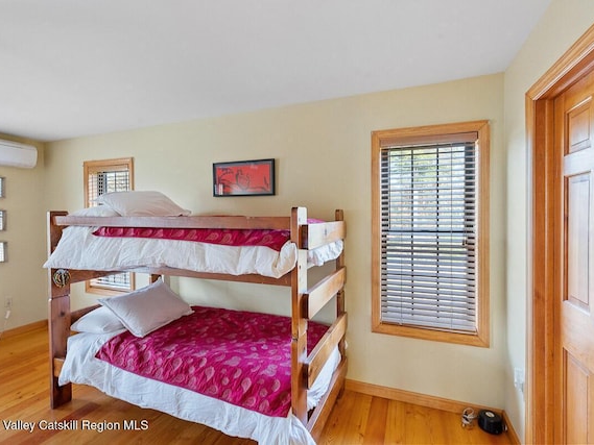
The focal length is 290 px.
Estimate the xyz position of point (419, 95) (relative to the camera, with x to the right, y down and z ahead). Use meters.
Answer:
(0.86, -0.90, 2.09)

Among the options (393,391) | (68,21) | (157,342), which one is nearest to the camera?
(68,21)

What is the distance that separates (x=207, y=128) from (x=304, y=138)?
0.97 m

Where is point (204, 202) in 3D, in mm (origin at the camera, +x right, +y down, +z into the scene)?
(-881, -187, 2731)

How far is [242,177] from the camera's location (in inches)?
101

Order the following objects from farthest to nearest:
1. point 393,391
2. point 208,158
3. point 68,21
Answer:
point 208,158
point 393,391
point 68,21

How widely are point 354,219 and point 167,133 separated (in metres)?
2.02

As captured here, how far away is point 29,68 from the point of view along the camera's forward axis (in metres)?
1.72

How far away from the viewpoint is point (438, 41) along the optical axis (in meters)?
1.56

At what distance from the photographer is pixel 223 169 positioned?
2621mm

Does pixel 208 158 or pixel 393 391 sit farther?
pixel 208 158

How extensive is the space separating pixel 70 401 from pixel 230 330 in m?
1.28

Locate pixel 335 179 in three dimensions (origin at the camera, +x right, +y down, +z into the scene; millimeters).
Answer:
(299, -336, 2306)

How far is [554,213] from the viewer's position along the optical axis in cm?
142

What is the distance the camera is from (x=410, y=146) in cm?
212

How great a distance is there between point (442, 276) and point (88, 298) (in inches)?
144

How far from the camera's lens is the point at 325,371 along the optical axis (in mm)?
1764

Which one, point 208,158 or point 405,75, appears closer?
point 405,75

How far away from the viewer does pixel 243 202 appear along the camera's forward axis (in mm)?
2595

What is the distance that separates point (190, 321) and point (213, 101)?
1.76m

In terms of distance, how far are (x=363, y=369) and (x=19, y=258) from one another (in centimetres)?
391

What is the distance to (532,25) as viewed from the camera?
1.44 m

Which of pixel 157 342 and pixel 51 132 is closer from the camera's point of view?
pixel 157 342
